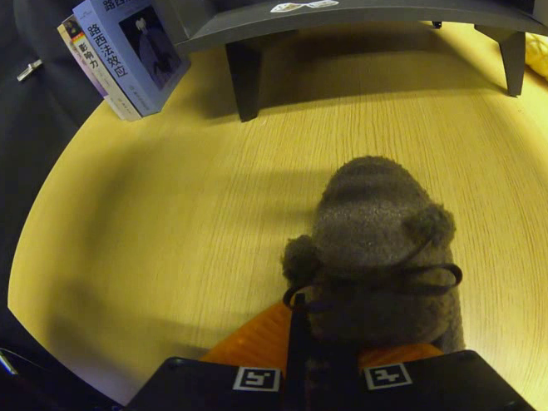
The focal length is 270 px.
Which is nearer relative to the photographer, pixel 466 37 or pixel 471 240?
pixel 471 240

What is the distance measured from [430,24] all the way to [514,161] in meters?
0.348

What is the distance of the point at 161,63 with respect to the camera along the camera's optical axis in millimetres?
355

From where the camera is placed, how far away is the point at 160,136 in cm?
33.1

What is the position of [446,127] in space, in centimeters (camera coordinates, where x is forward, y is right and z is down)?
(21.7, 16.6, -8.6)

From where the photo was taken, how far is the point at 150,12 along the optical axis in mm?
300

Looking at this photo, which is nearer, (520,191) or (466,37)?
(520,191)

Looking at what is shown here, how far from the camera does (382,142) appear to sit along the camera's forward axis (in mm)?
230

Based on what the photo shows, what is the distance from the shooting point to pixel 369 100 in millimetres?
260

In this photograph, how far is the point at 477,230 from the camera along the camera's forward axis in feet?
0.544

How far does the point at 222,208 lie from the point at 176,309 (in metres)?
0.113

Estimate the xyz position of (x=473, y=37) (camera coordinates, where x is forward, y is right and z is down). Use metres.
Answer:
(0.272, 0.317, -0.316)

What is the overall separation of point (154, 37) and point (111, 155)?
0.222m

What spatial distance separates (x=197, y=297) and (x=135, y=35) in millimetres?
397

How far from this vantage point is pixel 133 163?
323mm

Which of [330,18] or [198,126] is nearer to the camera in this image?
[330,18]

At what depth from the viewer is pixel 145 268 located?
238mm
